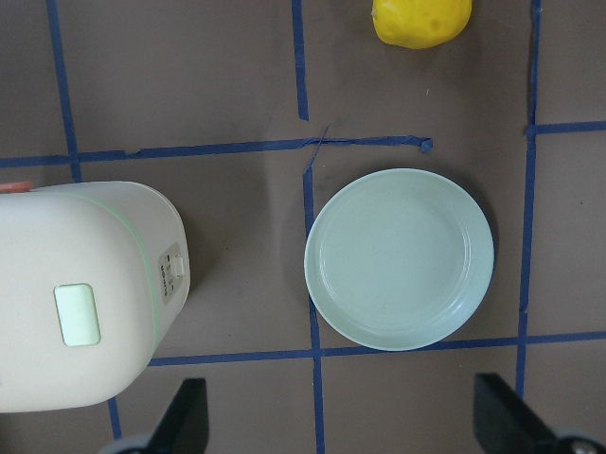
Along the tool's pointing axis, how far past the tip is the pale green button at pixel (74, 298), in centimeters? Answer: ~13.9 centimeters
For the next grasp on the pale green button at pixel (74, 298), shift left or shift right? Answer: Left
